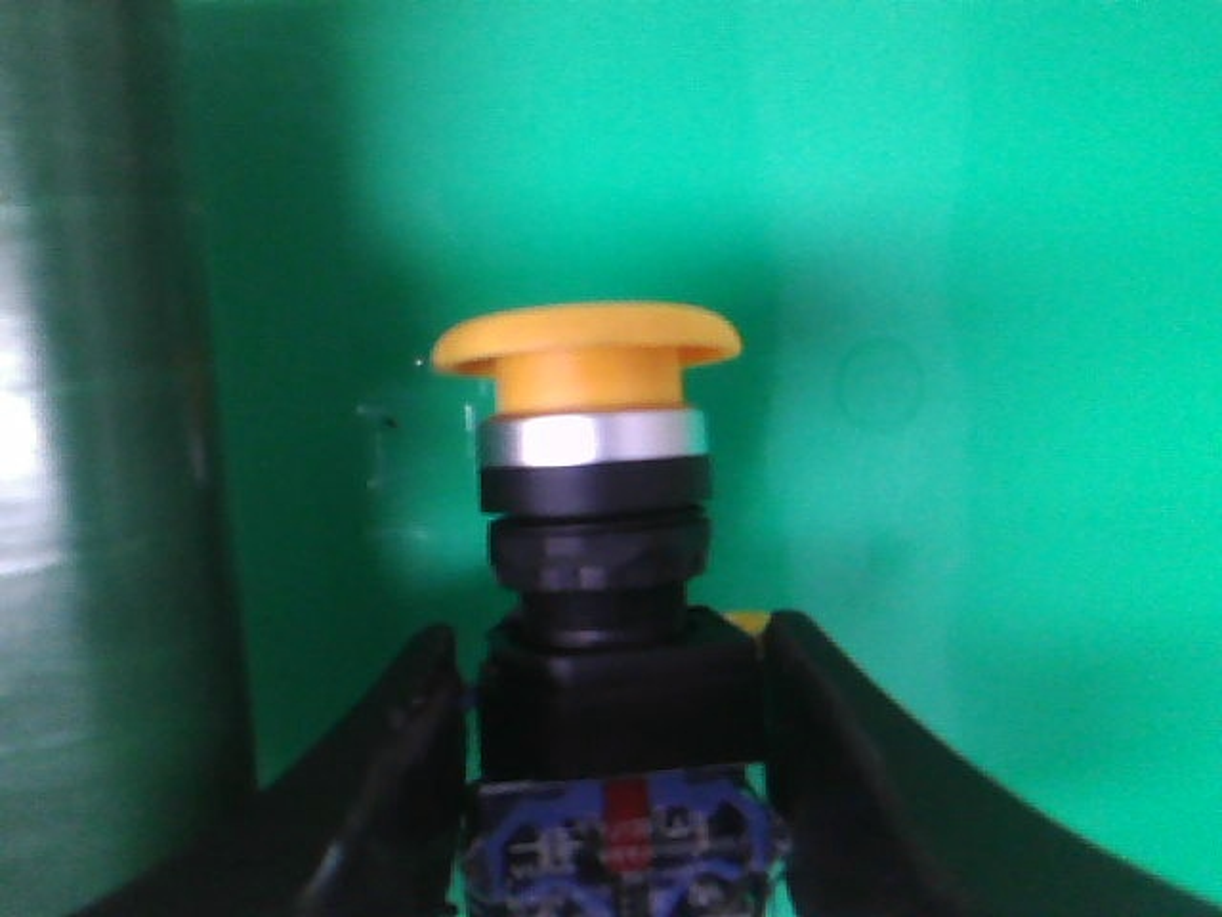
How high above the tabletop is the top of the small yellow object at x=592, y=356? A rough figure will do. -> It reaches 43 mm.
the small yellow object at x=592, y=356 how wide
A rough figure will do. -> Close to 11 mm.
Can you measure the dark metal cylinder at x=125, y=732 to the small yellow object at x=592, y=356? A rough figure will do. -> They're about 57 mm apart.
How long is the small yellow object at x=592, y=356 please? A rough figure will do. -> It comes to about 36 mm.
